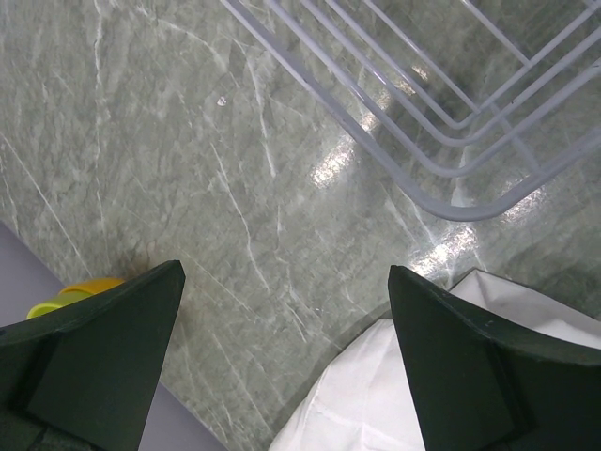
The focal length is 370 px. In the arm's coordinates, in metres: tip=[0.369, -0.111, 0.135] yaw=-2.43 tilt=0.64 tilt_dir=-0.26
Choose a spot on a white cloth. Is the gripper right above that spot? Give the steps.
White cloth: pixel (358, 409)
Where the gripper would land: (361, 195)
Offset right in the image ≈ 0.017 m
Offset up in the image ≈ -0.157 m
Image right, in the arm's axes = (cos(yaw), sin(yaw)) = (cos(-2.43), sin(-2.43)) = (-0.757, -0.653)
Image up, in the arm's axes = (-sin(yaw), cos(yaw)) = (0.653, -0.757)
Move = offset right × image right + offset up × image up = 0.017 × (-0.757, -0.653) + (-0.157) × (0.653, -0.757) = (-0.115, 0.108) m
Target = tip + move = (0.369, -0.111) + (-0.115, 0.108) = (0.254, -0.003) m
Length of the move = √((-0.115)² + 0.108²) = 0.158 m
Lined up (within 0.02 m)? 0.158 ≥ 0.02, so no
